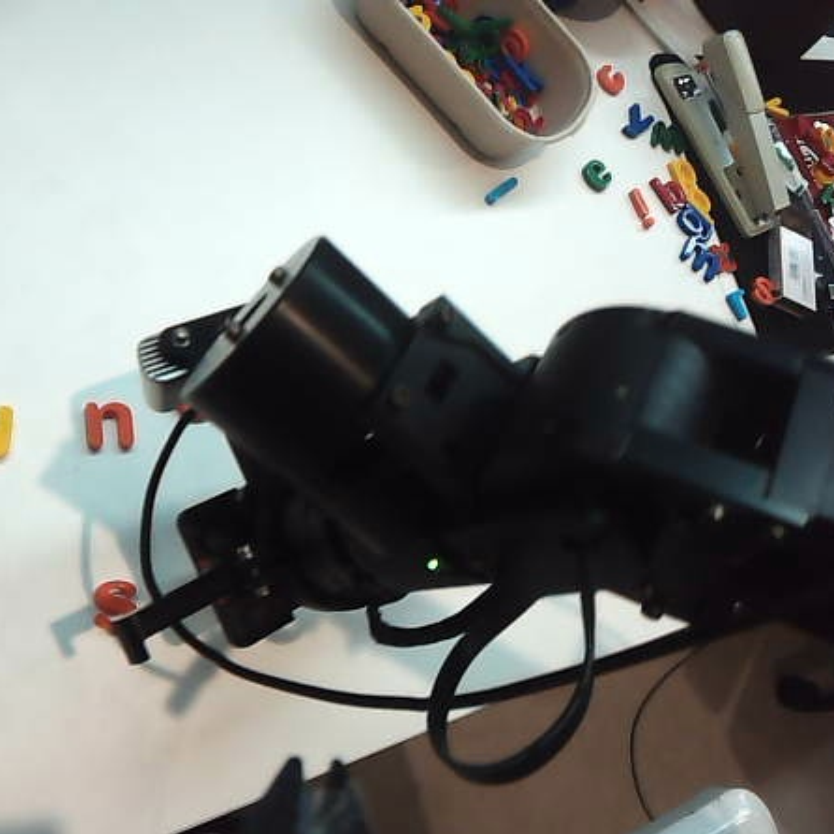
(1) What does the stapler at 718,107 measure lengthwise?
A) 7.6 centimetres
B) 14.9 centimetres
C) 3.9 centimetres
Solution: B
